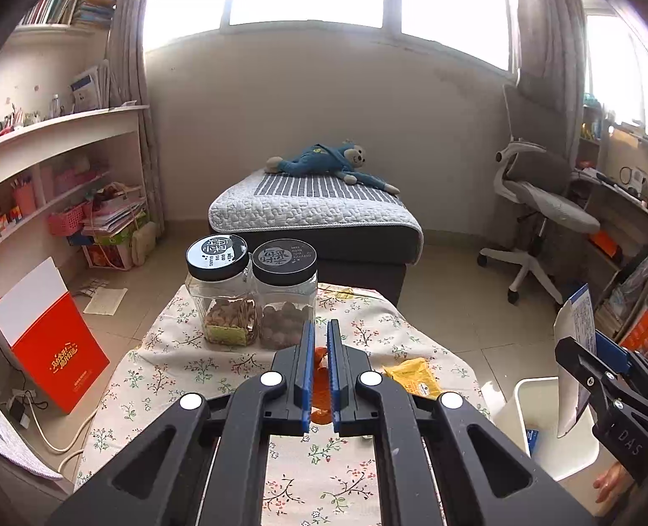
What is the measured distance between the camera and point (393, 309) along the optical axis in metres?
0.507

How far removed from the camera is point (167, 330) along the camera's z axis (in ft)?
1.327

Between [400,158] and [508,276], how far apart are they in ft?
2.744

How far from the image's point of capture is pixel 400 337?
0.437 m

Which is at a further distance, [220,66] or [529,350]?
[220,66]

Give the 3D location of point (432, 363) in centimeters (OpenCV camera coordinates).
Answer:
(18.6, 17.2, 39.3)

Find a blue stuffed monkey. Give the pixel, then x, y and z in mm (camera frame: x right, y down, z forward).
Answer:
(330, 162), at (25, -354, 862)

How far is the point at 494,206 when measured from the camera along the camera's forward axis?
1.246m

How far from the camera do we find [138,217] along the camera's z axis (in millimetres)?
964

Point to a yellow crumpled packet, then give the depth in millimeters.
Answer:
(412, 376), 354 millimeters

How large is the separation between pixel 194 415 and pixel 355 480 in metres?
0.287

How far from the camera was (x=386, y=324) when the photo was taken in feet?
1.510

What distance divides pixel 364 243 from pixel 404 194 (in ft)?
2.359

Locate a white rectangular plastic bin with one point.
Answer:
(544, 429)

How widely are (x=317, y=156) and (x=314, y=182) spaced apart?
127 millimetres

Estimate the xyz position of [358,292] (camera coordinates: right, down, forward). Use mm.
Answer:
(71, 60, 526)

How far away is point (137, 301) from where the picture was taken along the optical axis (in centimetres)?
81.0

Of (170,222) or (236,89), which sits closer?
(236,89)

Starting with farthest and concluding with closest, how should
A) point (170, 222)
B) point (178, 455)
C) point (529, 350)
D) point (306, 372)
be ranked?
point (170, 222) → point (529, 350) → point (306, 372) → point (178, 455)

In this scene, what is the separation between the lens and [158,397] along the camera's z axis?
0.289 metres
